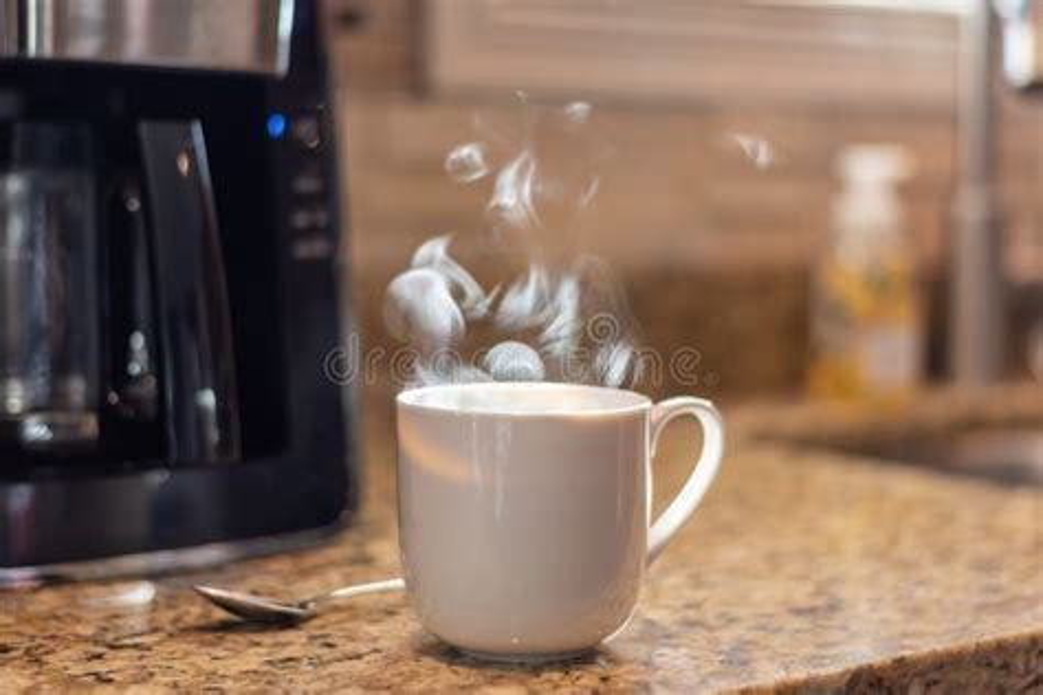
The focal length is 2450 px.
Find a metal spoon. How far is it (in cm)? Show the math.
Position in the image: (289, 610)
Opposite edges: (196, 592), (403, 588)
Apparent span = sqrt((403 - 196)**2 + (592 - 588)**2) = 207 px
Physical span ~ 8.0 cm
Distance from the camera = focal length * physical span / apparent span = 2450 * 8.0 / 207 = 94.7 cm
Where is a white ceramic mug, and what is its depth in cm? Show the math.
Position in the image: (535, 511)
Opposite edges: (405, 583), (714, 407)
Apparent span = sqrt((714 - 405)**2 + (583 - 407)**2) = 356 px
Physical span ~ 13.0 cm
Distance from the camera = focal length * physical span / apparent span = 2450 * 13.0 / 356 = 89.5 cm
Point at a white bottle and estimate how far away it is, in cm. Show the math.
Position in the image: (868, 284)
Opposite edges: (863, 396), (874, 146)
Apparent span = sqrt((874 - 863)**2 + (396 - 146)**2) = 250 px
Physical span ~ 16.6 cm
Distance from the camera = focal length * physical span / apparent span = 2450 * 16.6 / 250 = 162.7 cm
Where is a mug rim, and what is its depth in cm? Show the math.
Position in the image: (511, 385)
Opposite edges: (394, 399), (650, 401)
Apparent span = sqrt((650 - 394)**2 + (401 - 399)**2) = 256 px
Physical span ~ 9.6 cm
Distance from the camera = focal length * physical span / apparent span = 2450 * 9.6 / 256 = 91.9 cm
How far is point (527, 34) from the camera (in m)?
1.518
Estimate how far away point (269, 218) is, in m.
1.085
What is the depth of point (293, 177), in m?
1.092
